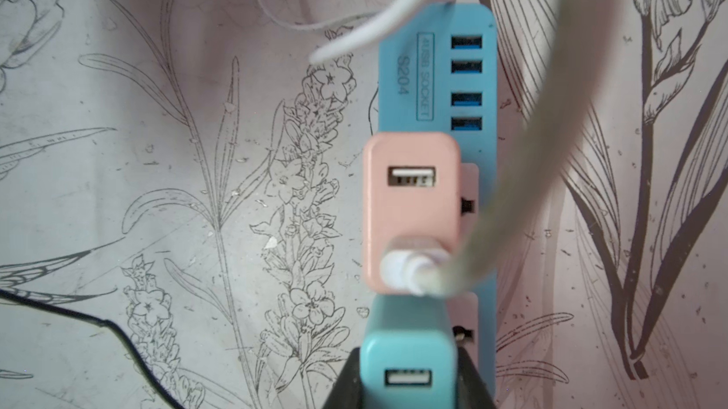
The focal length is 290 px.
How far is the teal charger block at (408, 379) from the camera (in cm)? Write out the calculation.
Actual size: about 2.4 cm
Edge pixels: (361, 379), (456, 379)
Size in the image = 456 - 361 = 95 px
Distance = focal length * actual size / size in the image = 290 * 2.4 / 95 = 7.3 cm
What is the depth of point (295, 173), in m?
0.153
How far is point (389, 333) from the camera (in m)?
0.074
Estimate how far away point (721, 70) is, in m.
0.149
